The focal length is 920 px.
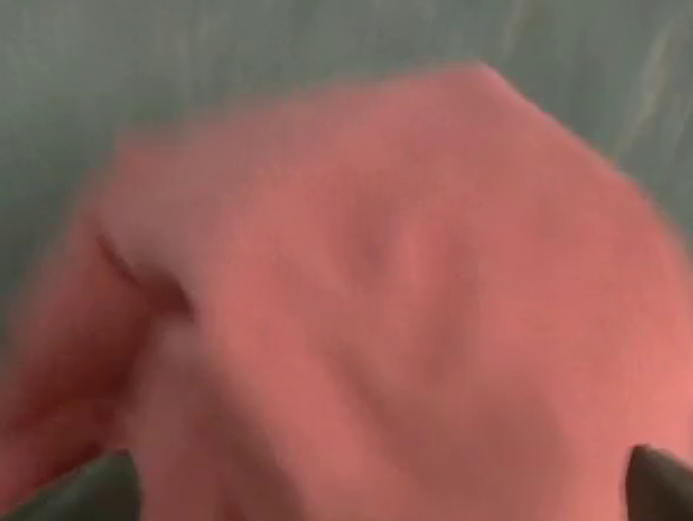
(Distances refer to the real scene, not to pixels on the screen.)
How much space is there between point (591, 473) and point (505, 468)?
0.023m

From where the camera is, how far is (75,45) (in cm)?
40.0

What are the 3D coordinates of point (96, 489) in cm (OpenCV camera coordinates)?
(-3.5, 3.2, 12.8)

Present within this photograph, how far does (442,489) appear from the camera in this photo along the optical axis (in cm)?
20.7

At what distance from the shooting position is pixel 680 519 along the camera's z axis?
115mm

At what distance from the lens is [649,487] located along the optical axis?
0.130 metres

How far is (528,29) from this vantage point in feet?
1.720

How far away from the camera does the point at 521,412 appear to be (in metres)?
0.216

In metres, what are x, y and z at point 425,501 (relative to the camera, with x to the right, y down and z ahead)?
(0.018, 0.055, 0.206)

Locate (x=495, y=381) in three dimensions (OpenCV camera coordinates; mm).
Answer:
(36, 29, 217)

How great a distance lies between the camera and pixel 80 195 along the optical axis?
1.255ft

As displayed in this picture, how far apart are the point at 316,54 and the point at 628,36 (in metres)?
0.218

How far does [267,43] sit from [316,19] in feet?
0.104

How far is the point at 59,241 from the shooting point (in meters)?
0.373

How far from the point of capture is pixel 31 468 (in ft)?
0.939
